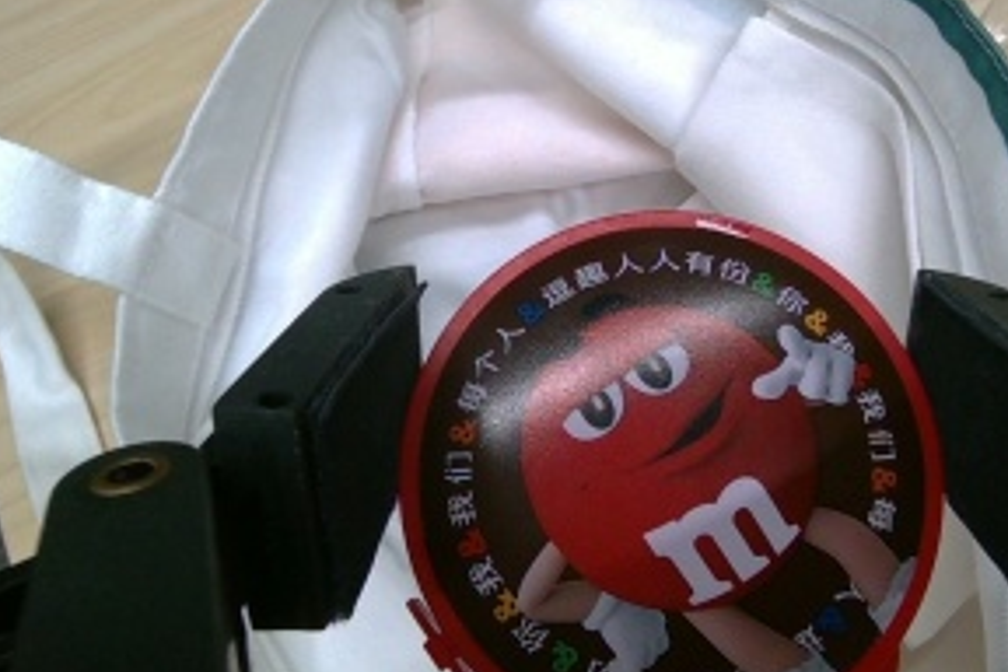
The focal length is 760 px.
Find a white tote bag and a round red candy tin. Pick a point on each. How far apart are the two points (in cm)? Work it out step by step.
White tote bag: at (519, 68), depth ≈ 26.8 cm
Round red candy tin: at (670, 477), depth ≈ 7.5 cm
Difference across the image ≈ 11.2 cm
Depth difference = 26.8 − 7.5 = 19.3 cm
Total distance = √(difference across the image² + depth difference²) = √(11.2² + 19.3²) = 22.3 cm
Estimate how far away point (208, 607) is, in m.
0.05
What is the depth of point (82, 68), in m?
0.31
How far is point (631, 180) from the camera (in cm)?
27.1
